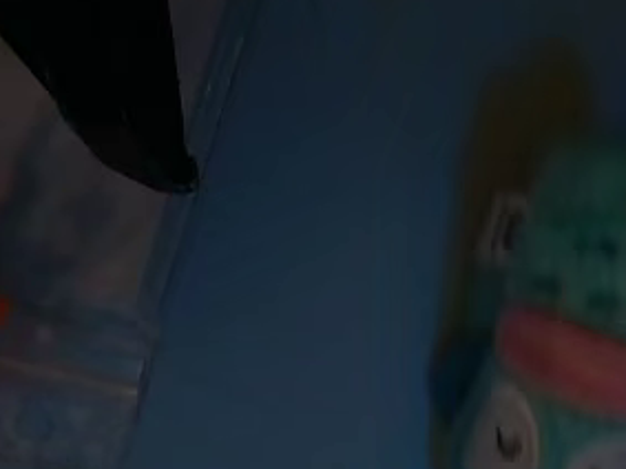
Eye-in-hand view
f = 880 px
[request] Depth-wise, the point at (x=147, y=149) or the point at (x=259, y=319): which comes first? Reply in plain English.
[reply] The point at (x=147, y=149) is in front.
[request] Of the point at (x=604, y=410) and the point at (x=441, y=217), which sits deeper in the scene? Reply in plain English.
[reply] It would be the point at (x=441, y=217).
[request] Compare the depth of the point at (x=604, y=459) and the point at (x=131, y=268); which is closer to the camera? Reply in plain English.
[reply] The point at (x=604, y=459) is nearer the lens.
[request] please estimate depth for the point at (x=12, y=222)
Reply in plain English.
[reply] Somewhere near 6.3 in.
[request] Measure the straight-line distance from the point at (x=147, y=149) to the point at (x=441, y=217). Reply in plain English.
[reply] I'd say 4.3 in.
